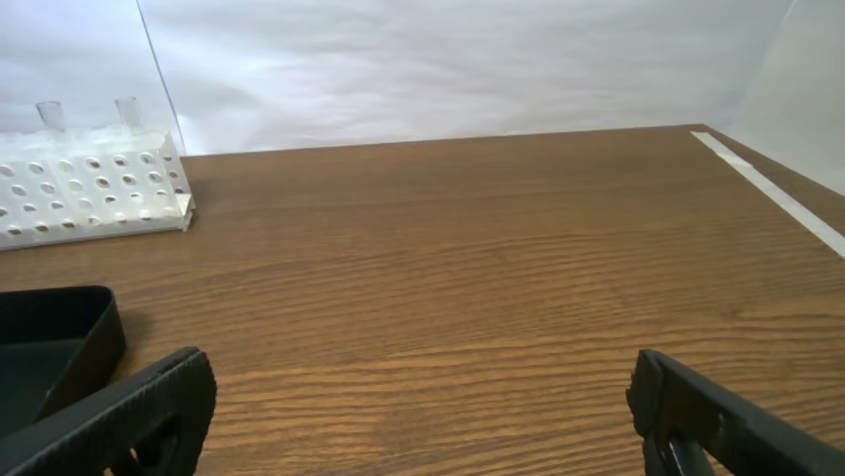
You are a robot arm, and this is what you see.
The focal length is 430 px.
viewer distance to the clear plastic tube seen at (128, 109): 521 mm
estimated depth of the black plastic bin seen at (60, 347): 304 mm
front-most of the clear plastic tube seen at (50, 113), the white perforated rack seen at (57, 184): The white perforated rack
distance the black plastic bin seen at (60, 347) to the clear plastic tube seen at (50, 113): 367 mm
